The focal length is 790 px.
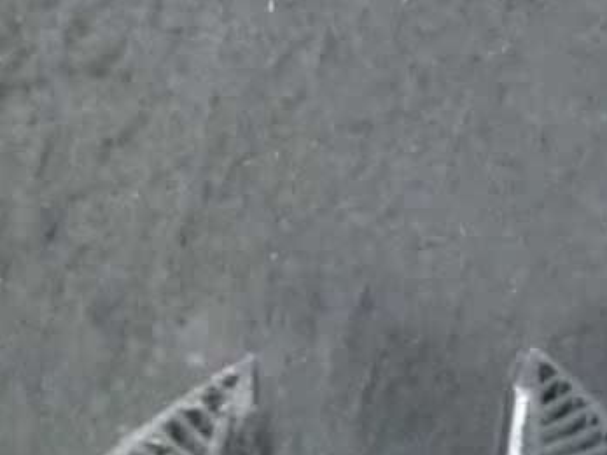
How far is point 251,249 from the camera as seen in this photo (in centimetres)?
15.5

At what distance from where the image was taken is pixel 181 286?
155mm

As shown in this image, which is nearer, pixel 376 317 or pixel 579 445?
pixel 579 445

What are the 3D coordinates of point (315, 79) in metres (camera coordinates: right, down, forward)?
(0.003, -0.029, 0.160)

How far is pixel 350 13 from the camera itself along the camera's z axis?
162 millimetres

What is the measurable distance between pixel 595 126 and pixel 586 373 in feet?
0.157

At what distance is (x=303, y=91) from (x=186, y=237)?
0.037m

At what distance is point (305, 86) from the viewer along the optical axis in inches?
6.31

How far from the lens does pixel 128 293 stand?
15.6 centimetres

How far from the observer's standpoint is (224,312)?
0.153 meters

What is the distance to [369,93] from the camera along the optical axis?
159mm

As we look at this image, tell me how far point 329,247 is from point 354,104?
1.15 inches

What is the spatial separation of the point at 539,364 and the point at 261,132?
0.071 metres

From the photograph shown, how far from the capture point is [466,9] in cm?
16.1

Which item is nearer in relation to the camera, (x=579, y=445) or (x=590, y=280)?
(x=579, y=445)

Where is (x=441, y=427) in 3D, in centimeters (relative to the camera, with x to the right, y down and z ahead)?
(2.6, 3.8, 14.6)

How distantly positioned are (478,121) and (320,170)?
0.106 ft

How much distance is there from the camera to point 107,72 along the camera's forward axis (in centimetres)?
16.4

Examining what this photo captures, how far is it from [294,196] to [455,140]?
0.033 metres

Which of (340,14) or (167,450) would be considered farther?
(340,14)

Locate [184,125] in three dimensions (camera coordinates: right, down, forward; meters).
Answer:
(-0.024, -0.020, 0.161)
